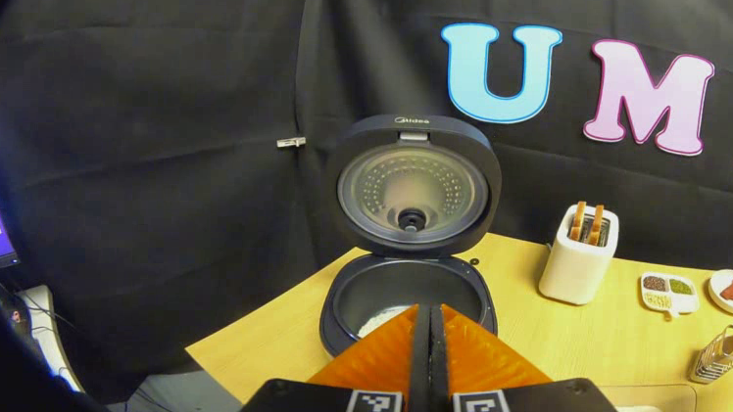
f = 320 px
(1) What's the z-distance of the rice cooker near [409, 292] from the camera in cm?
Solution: approx. 49.0 cm
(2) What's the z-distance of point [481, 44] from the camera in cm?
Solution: approx. 69.2 cm
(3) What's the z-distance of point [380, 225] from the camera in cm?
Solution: approx. 47.0 cm
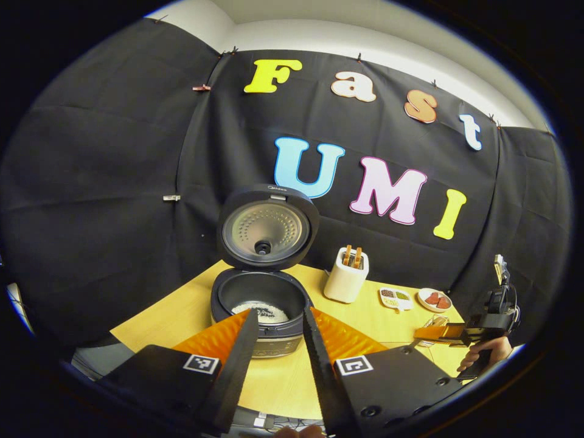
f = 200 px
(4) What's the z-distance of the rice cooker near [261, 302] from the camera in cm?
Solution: approx. 48.3 cm
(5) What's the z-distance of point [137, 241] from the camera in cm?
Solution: approx. 69.2 cm
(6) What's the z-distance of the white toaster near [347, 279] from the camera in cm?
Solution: approx. 61.6 cm
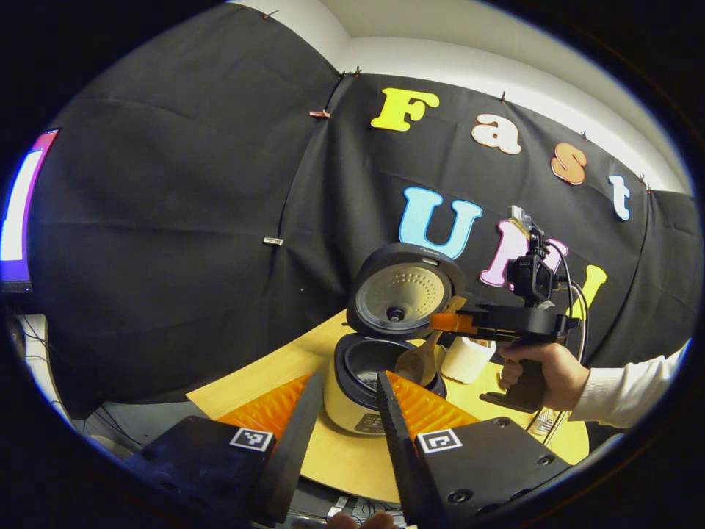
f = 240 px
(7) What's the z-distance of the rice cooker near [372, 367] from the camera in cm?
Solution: approx. 50.0 cm
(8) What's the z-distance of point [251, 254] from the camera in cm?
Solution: approx. 90.7 cm
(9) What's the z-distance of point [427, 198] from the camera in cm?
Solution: approx. 90.0 cm
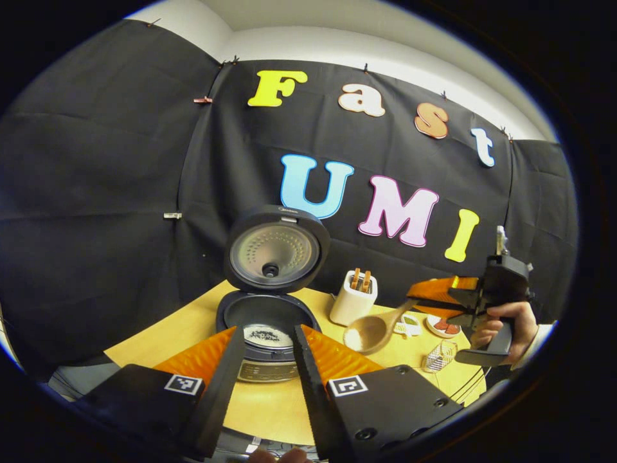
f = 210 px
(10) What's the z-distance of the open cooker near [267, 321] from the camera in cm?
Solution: approx. 48.5 cm
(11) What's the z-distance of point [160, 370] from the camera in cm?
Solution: approx. 6.1 cm
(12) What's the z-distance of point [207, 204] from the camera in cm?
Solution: approx. 94.4 cm
